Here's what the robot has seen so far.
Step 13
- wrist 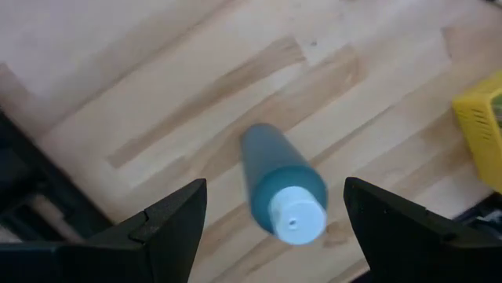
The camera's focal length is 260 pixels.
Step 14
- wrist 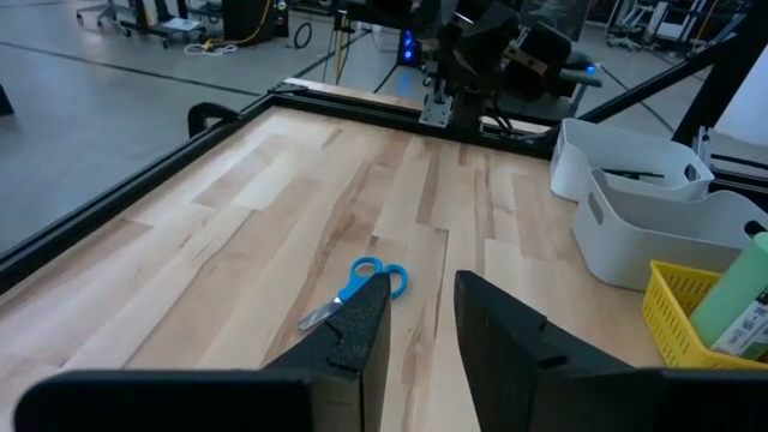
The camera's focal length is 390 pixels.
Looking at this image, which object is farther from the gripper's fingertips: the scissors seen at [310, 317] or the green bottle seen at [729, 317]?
the green bottle
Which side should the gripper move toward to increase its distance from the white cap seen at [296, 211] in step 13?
left
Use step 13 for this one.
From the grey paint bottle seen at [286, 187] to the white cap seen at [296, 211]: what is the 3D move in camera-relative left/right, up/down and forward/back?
0.4 cm to the right, 1.1 cm down, 1.1 cm back
